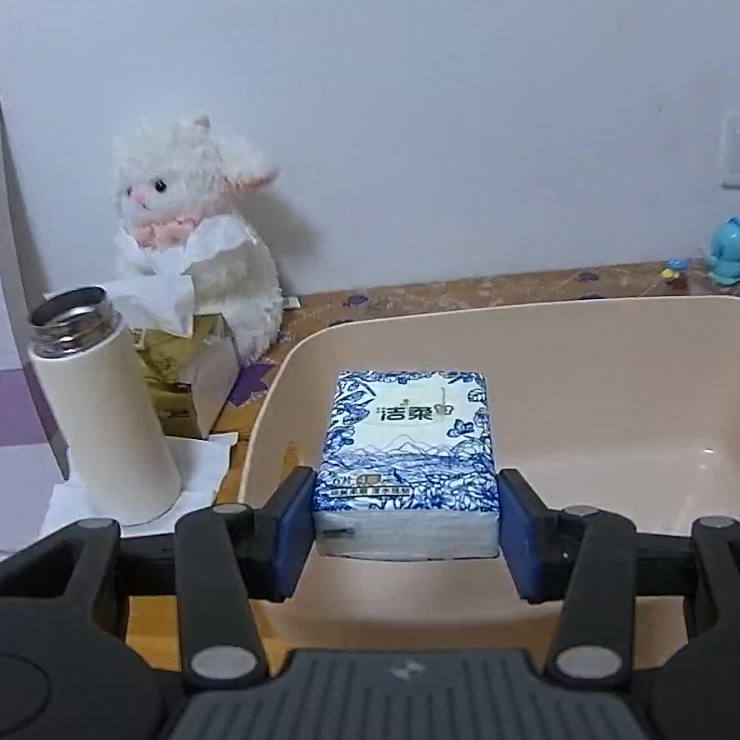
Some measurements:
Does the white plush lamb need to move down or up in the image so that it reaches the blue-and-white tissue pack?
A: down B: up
A
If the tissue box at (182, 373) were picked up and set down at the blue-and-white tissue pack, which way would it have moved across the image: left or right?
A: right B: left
A
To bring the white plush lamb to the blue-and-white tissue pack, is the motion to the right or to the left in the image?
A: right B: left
A
